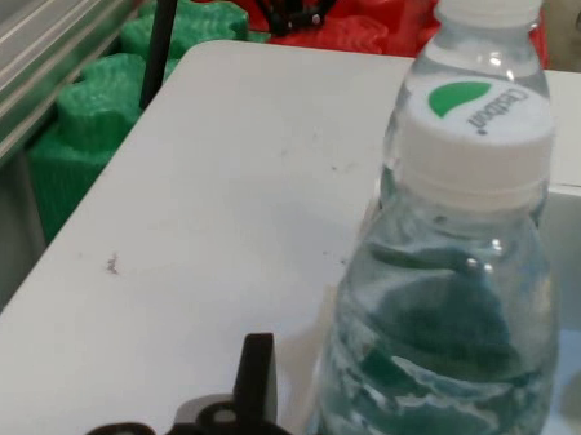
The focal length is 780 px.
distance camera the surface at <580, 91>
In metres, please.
It's 0.590 metres away.
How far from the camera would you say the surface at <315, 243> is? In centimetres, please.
Depth: 43.7 centimetres.
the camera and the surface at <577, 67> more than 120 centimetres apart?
Yep
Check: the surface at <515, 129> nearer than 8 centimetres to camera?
Nope
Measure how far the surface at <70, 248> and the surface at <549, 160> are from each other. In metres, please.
About 0.319 metres, straight-line.
